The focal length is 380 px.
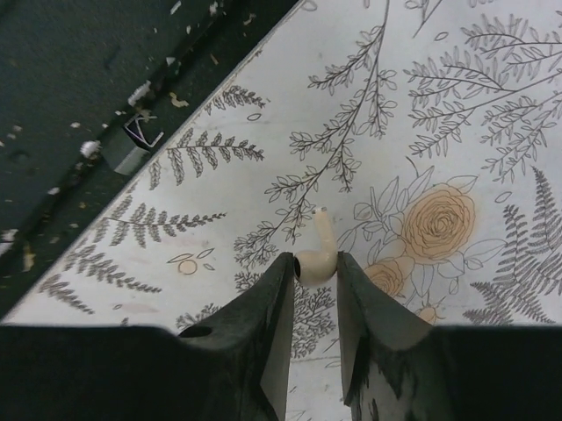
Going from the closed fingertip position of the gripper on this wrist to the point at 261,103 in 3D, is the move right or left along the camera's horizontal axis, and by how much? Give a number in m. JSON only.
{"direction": "left", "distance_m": 0.021}

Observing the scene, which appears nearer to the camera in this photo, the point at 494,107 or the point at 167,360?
the point at 167,360

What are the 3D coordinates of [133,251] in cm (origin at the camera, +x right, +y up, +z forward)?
(-5.8, -1.6, 15.7)

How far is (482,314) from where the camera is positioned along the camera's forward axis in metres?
0.204

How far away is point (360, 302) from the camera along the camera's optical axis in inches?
3.57

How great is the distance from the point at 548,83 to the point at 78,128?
19.2cm

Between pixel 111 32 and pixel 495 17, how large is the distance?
14.2cm

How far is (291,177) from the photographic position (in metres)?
0.156

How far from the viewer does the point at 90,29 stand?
0.125 metres

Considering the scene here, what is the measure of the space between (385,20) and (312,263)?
0.099 m

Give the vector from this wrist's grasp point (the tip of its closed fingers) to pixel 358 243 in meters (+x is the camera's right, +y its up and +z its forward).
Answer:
(0.022, 0.005, 0.024)

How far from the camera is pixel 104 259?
15.6cm

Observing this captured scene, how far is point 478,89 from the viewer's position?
15.4 centimetres

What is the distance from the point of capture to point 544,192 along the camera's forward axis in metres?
0.180

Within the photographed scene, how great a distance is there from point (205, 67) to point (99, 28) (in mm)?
34

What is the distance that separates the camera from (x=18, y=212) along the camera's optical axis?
0.143 m

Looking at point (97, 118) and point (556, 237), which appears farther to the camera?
point (556, 237)

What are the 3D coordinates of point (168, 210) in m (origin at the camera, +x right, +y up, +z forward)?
(-0.043, 0.000, 0.153)

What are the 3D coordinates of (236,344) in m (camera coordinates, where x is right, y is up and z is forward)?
(-0.007, -0.022, 0.062)

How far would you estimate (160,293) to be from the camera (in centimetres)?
16.5

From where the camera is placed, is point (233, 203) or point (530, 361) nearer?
point (530, 361)

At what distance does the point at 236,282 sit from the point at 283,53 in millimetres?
96

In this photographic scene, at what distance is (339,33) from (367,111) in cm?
3.1

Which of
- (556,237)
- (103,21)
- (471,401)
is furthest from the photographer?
(556,237)

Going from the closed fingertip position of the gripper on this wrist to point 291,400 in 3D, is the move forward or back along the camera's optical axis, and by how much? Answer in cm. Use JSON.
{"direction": "forward", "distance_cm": 5.4}

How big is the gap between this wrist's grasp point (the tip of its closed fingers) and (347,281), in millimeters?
40

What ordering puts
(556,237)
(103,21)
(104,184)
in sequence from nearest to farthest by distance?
(103,21) < (104,184) < (556,237)
